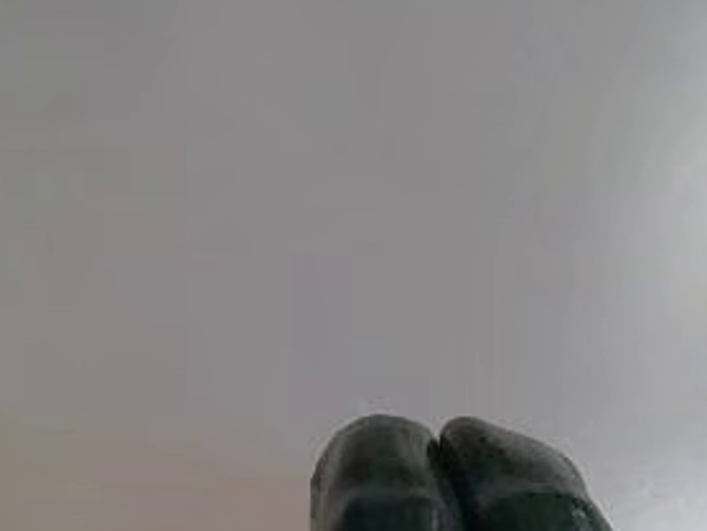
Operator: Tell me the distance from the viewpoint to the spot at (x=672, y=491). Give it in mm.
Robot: Roughly 144 mm from the viewpoint.
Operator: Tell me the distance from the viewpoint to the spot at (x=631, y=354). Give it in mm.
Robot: Roughly 168 mm from the viewpoint.
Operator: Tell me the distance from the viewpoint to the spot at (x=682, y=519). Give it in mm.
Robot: Roughly 139 mm from the viewpoint.
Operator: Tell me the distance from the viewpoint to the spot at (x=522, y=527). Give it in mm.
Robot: Roughly 70 mm from the viewpoint.
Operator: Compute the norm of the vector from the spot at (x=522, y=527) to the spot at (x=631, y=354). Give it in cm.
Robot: Best guess: 10.3 cm.
